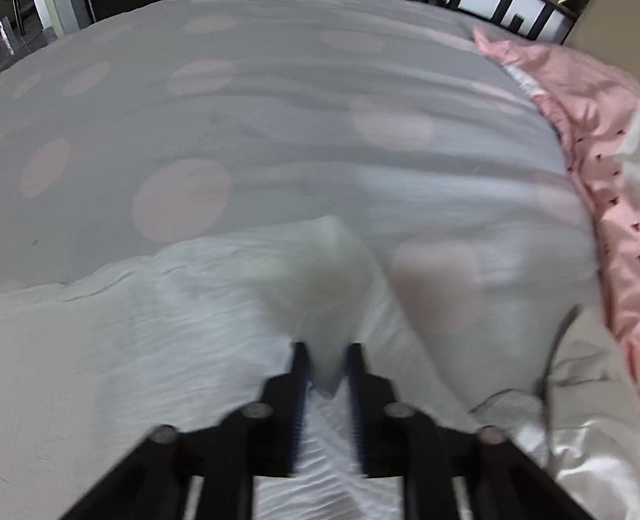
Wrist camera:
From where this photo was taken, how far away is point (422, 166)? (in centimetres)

~21.7 cm

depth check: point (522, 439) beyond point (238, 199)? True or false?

false

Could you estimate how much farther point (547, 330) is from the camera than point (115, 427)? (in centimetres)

~4.3 cm

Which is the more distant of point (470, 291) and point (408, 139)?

point (408, 139)

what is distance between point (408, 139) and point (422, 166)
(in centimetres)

~2.8 cm

